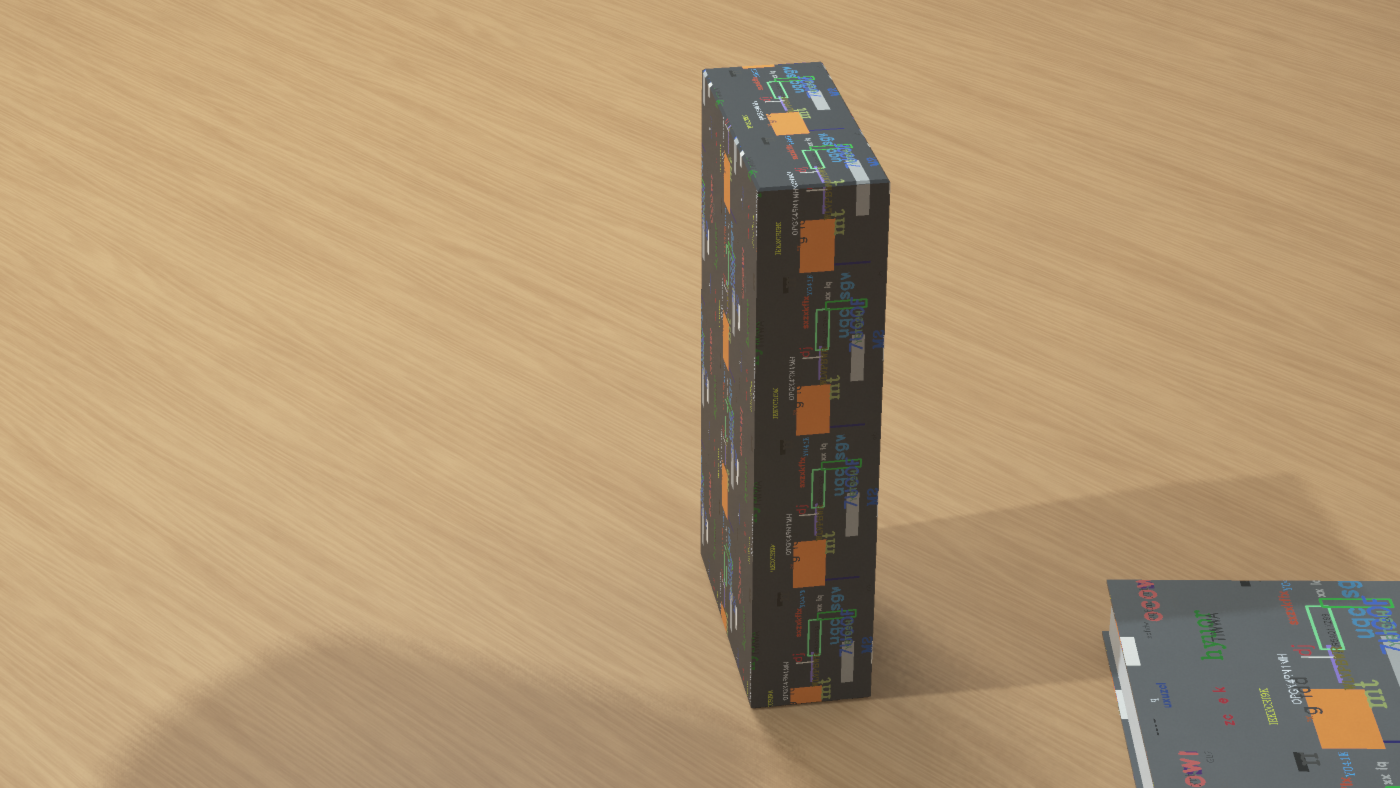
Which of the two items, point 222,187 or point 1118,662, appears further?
point 222,187

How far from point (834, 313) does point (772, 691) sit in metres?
0.128

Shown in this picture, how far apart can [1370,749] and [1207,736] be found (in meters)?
0.046

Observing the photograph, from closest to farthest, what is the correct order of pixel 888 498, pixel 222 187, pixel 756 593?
1. pixel 756 593
2. pixel 888 498
3. pixel 222 187

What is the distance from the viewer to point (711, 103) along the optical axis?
0.815 meters

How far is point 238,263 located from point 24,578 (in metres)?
0.241

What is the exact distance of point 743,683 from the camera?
2.762ft

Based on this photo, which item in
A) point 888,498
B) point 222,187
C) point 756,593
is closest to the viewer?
point 756,593

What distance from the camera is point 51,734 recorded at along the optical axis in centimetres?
82.0

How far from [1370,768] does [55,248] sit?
594 mm

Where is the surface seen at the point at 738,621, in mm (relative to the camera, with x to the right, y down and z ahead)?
(12, 70, 842)

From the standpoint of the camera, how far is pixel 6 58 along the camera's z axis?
4.278 feet

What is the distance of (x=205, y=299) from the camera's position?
42.43 inches

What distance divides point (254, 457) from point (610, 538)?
0.139 meters

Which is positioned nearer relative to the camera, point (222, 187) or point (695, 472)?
point (695, 472)

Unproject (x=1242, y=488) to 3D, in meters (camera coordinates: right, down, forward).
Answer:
(0.189, 0.033, 0.950)

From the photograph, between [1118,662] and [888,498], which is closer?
[1118,662]

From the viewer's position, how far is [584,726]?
82.5cm

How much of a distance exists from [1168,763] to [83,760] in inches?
12.50

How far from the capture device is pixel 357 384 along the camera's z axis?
3.333 ft

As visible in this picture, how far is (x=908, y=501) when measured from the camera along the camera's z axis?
0.942 metres

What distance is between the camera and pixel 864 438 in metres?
0.793

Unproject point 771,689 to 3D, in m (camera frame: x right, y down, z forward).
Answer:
(0.022, 0.090, 0.830)
